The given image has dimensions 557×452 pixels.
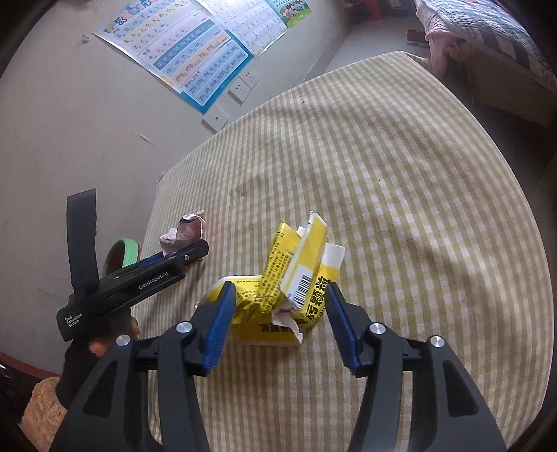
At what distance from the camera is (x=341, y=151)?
0.605ft

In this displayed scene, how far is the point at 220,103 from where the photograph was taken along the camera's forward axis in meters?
0.69

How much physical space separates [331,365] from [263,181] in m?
0.19

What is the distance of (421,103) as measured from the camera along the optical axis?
14.9 cm

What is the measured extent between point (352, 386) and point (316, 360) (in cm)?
3.2

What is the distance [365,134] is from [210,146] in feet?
0.89

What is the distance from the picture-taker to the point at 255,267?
0.19 metres

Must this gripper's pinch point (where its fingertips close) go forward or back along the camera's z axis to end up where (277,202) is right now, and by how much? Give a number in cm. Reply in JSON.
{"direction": "forward", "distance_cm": 7.6}

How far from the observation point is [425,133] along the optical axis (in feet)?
0.46

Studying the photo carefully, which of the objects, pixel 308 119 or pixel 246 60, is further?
pixel 246 60

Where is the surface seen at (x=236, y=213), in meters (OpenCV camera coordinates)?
(-0.046, -0.024, 0.234)

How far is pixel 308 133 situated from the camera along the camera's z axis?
0.717 feet

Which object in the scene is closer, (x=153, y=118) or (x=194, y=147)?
(x=153, y=118)

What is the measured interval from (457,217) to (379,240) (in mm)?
62

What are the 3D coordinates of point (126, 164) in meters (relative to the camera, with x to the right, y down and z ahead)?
(-0.468, -0.215, 0.512)

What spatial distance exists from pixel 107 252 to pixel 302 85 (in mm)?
701

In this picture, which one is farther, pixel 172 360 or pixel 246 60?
pixel 246 60

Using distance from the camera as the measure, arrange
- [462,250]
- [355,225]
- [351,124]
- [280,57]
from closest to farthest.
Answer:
[462,250]
[355,225]
[351,124]
[280,57]

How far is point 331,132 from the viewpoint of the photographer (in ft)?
0.66

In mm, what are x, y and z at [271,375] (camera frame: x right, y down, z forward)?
(-6, 111, 142)

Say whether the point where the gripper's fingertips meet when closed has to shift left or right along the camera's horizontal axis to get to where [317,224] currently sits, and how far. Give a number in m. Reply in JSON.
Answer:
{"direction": "right", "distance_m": 0.025}

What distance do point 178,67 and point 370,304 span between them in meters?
0.84

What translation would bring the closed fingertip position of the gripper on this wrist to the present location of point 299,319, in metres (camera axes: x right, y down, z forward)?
(0.012, 0.018, 0.000)

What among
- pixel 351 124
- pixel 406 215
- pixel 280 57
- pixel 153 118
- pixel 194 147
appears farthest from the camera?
pixel 280 57

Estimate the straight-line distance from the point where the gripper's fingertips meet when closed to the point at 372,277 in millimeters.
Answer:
62

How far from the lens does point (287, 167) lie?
0.22m

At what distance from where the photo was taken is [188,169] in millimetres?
363
